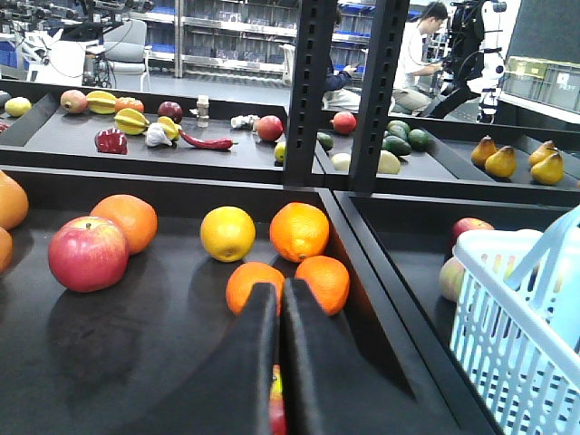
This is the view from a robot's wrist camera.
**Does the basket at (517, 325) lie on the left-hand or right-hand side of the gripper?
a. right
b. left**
a.

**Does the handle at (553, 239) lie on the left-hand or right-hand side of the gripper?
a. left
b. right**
b.

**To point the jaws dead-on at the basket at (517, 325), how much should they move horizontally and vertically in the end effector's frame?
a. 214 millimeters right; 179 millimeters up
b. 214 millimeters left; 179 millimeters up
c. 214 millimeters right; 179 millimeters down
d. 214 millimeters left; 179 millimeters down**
c.

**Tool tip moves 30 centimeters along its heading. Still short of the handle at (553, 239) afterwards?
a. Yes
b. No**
b.

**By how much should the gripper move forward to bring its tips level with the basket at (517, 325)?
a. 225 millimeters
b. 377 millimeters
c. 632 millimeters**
a.

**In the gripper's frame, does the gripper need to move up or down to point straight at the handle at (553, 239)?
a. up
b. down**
b.

